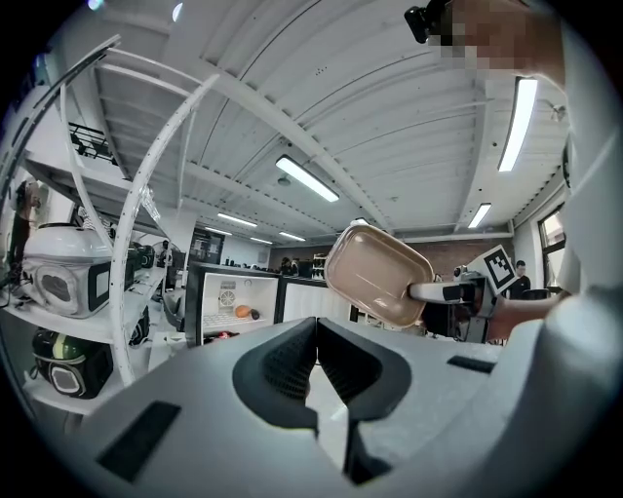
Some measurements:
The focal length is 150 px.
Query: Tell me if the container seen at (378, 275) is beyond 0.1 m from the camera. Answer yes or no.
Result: Yes.
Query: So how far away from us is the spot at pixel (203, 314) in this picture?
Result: 0.48 m.
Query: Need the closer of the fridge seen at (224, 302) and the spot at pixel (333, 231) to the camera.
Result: The fridge seen at (224, 302).
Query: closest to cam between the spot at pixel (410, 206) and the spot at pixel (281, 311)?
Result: The spot at pixel (281, 311).
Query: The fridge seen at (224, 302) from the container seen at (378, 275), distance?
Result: 0.82 m.
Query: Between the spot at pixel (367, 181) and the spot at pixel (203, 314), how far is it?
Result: 2.70 m.
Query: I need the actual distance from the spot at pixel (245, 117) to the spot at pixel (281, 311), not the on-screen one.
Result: 2.05 m.
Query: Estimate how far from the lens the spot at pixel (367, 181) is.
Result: 2.31 m.
